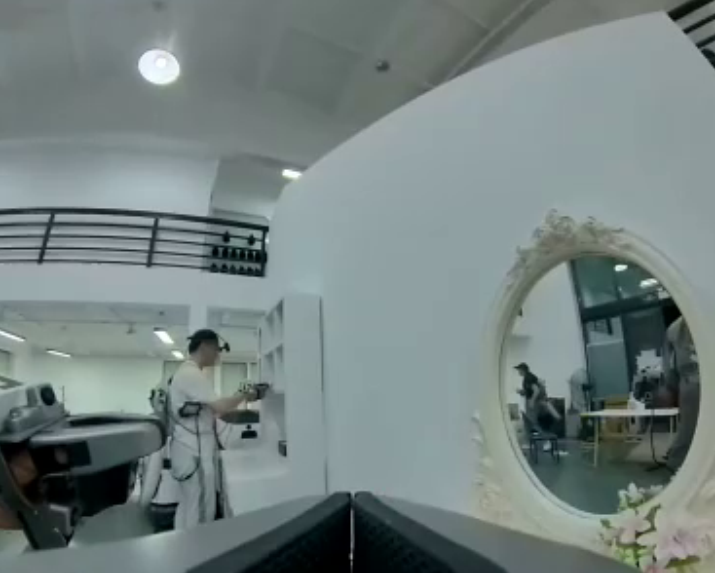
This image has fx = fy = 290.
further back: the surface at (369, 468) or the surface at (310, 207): The surface at (310, 207).
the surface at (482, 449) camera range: 67 centimetres.
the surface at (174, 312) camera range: 366 centimetres.
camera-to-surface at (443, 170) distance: 102 centimetres.
